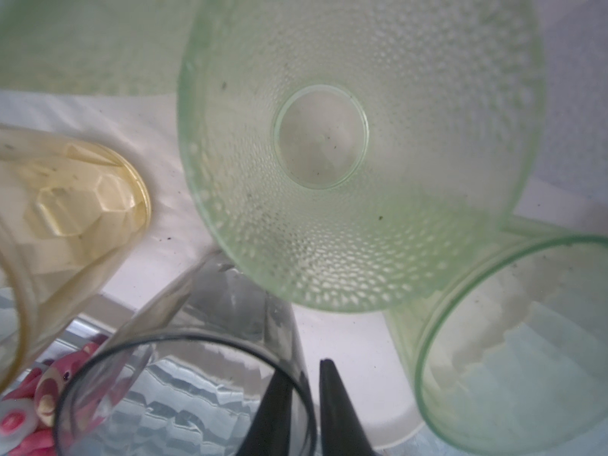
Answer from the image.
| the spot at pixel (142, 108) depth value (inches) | 4.6 |
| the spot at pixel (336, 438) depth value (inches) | 2.4 |
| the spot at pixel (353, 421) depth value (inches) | 2.6 |
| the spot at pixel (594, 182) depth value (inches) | 5.5 |
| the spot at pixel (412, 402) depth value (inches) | 7.2 |
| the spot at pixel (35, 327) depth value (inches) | 2.5 |
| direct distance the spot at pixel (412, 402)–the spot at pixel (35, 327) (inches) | 8.2 |
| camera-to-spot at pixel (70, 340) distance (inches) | 6.1 |
